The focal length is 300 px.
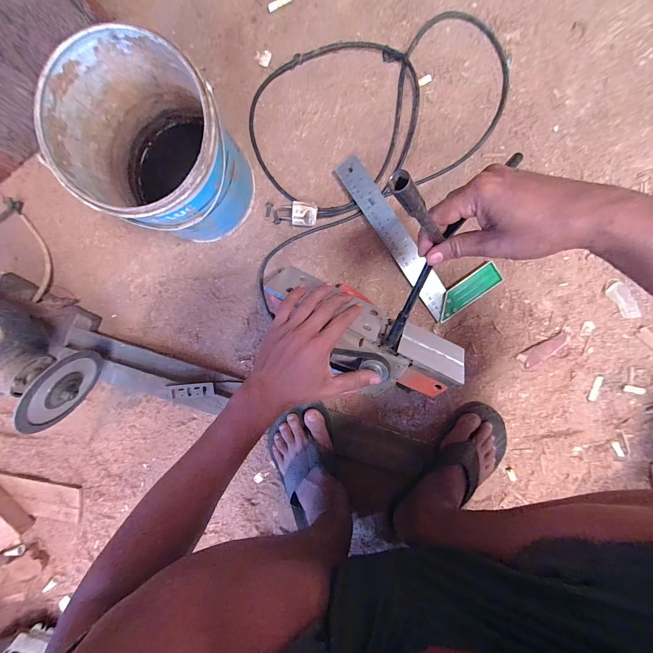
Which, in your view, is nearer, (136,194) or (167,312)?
(136,194)

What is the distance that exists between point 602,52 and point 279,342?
0.681 metres

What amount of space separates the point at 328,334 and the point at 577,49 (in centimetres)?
61.2

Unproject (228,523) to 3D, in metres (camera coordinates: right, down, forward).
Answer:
(-0.187, 0.374, 0.564)

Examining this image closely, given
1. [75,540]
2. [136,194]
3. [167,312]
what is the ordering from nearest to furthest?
[136,194] → [167,312] → [75,540]

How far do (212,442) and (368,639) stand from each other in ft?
0.737

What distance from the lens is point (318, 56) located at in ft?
1.538

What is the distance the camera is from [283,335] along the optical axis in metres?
0.335

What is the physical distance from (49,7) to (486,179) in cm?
55.7

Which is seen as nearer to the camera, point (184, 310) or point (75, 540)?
point (184, 310)

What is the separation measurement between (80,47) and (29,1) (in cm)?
14.5

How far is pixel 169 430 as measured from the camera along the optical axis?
534mm

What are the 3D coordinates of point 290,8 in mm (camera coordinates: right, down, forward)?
(-57, -505, 471)

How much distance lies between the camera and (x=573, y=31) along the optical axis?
0.467 metres

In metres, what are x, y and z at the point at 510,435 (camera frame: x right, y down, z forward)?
(0.333, 0.198, 0.537)

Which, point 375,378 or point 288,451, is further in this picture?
point 288,451

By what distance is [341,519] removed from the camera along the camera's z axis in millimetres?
451

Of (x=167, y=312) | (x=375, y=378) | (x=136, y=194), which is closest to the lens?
(x=375, y=378)

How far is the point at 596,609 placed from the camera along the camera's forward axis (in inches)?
8.19

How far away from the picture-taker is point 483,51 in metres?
0.469

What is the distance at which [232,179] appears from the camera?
1.275 feet

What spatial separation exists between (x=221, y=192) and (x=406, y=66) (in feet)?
1.190

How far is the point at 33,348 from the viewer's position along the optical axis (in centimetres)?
41.3
